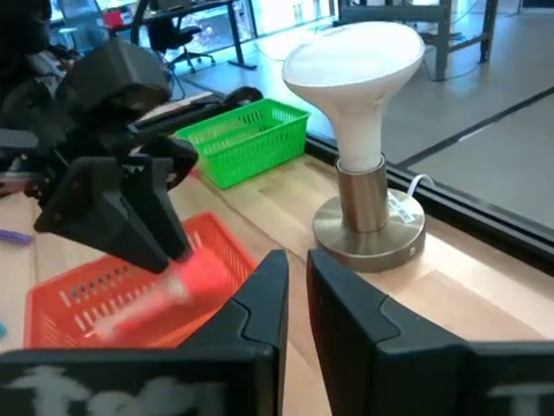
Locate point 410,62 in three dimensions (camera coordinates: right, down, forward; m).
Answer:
(0.081, -0.088, 0.229)

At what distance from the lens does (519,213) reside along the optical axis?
5.259ft

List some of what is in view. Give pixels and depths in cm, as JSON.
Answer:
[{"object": "bin", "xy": [73, 303], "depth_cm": 28.7}]

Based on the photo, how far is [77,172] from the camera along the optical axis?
0.202 m

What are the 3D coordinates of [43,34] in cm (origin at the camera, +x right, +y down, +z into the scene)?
(-14.9, -11.1, 23.2)

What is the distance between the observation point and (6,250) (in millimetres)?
431

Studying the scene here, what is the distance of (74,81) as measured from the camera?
227 millimetres

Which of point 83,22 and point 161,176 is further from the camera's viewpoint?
point 83,22

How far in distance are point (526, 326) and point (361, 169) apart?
15.6 cm

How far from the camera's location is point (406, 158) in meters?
2.138

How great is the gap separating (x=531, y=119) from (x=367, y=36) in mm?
2552

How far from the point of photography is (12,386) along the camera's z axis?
1.29 inches

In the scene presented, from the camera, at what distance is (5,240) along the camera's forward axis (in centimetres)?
44.9

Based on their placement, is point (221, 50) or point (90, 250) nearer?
point (90, 250)

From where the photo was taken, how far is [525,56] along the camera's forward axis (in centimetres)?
323.0

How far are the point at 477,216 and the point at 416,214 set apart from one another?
49mm

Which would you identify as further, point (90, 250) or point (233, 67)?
point (233, 67)

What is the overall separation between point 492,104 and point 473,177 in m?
0.981
